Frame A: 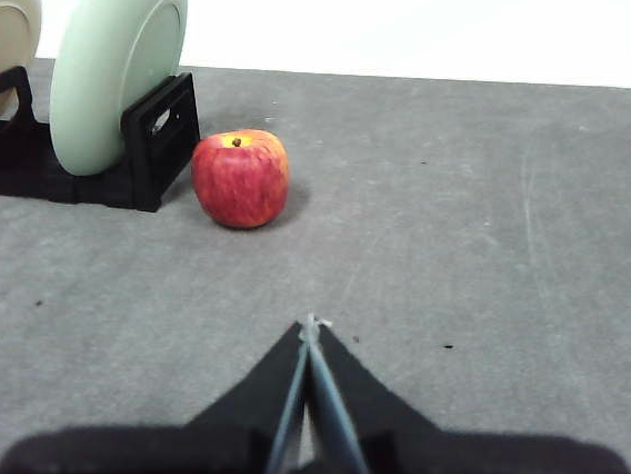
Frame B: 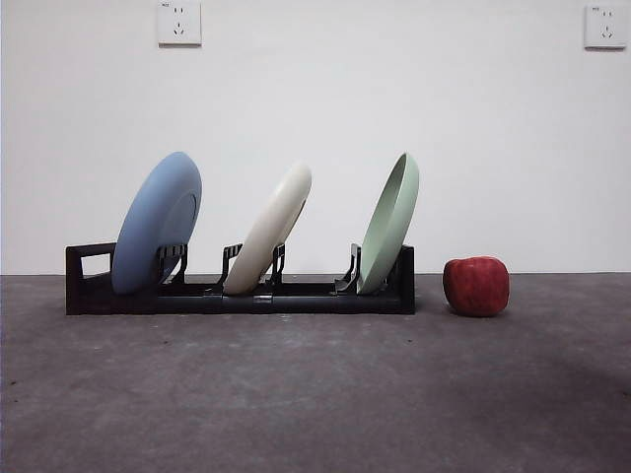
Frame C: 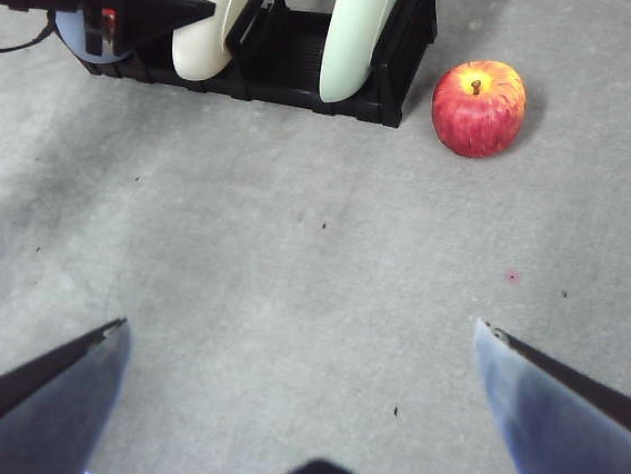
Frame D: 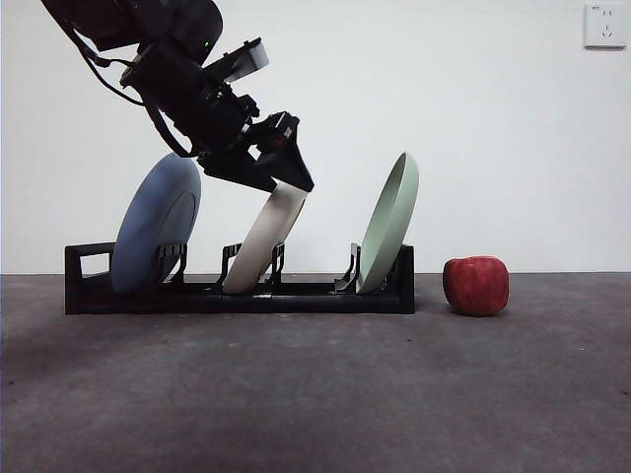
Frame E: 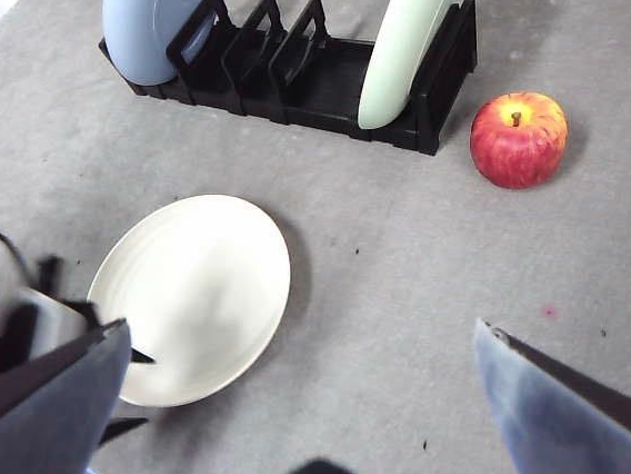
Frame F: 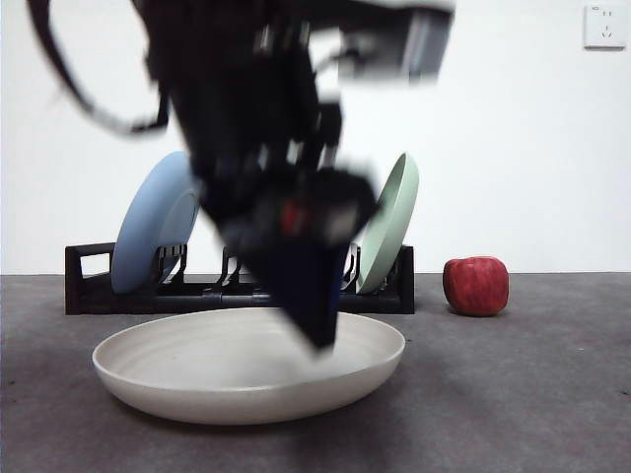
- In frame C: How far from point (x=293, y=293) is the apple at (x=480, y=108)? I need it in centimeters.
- around 20.6 cm
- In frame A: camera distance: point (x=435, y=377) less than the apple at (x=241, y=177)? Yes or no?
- yes
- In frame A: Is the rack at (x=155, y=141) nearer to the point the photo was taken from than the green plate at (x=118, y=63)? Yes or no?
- no
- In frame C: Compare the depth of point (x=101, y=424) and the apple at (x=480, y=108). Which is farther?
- the apple at (x=480, y=108)
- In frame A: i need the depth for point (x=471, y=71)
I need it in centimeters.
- around 68.9 cm
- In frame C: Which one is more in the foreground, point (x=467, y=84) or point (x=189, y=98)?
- point (x=467, y=84)
